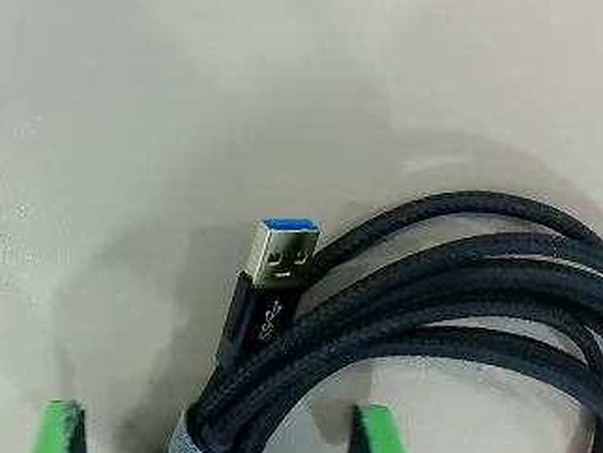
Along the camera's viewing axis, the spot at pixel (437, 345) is 140 mm out.
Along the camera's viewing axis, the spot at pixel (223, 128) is 132 mm out.
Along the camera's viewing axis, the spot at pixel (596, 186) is 144 mm out.
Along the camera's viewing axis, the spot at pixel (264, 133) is 133 mm out.
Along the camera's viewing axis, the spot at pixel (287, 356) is 132 mm out.
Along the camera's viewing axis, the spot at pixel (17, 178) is 131 mm out.
